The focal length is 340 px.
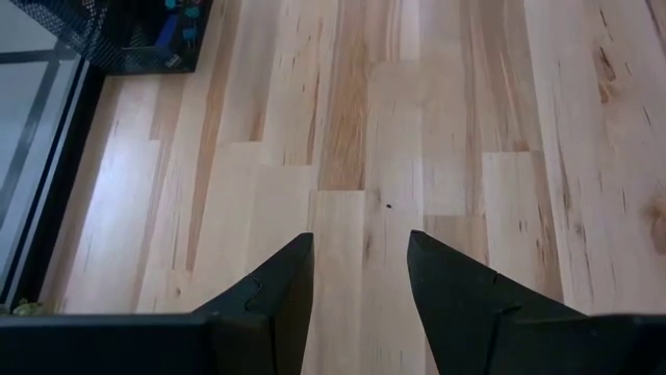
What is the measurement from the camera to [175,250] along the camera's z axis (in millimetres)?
276

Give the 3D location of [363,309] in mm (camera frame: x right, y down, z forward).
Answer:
(20, 84, 237)

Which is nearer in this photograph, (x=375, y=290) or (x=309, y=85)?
(x=375, y=290)

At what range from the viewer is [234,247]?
0.27 metres

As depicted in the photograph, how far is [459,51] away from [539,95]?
0.07 m

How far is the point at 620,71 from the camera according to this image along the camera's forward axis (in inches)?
10.03

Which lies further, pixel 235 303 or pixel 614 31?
pixel 614 31

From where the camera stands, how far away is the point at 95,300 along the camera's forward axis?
274 millimetres

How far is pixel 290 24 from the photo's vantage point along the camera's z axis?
326 millimetres

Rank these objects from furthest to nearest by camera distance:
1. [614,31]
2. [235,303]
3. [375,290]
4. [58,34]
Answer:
[58,34] → [614,31] → [375,290] → [235,303]

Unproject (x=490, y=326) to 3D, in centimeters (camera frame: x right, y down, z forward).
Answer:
(2.9, 2.5, 6.1)

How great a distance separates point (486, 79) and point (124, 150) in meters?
0.33

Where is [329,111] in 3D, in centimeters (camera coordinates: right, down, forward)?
(-0.5, -6.7, 28.9)

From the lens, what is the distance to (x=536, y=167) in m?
0.24

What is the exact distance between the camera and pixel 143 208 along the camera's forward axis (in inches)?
11.51

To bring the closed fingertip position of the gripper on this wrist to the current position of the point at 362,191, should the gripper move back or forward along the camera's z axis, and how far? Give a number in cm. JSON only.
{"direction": "forward", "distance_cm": 15.4}

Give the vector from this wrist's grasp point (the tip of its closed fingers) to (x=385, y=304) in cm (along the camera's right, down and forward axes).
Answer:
(2.5, 6.1, 12.6)

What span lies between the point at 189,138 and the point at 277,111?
8.5 centimetres

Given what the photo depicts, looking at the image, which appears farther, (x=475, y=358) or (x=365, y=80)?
(x=365, y=80)

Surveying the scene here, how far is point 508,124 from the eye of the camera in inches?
10.16

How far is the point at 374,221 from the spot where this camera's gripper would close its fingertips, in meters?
0.15

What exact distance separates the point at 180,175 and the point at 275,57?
13.9cm

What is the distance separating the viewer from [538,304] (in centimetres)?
6.2

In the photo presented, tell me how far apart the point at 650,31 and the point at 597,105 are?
0.252 feet

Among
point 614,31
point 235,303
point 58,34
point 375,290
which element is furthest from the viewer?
point 58,34

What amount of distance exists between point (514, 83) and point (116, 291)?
36.3cm

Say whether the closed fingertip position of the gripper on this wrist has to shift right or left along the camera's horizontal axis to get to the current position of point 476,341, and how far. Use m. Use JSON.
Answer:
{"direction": "right", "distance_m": 0.018}
